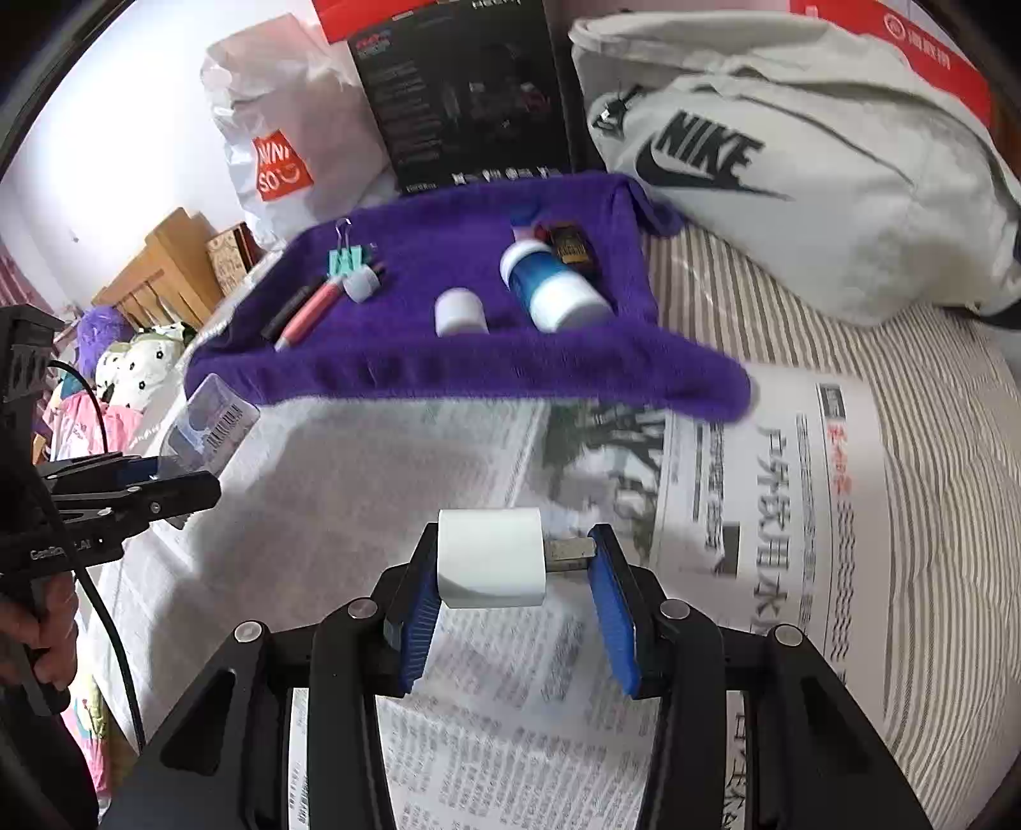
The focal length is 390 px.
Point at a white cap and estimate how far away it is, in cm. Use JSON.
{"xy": [459, 306], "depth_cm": 20.3}
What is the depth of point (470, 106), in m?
0.29
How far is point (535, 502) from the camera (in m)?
0.17
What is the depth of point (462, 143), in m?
0.33
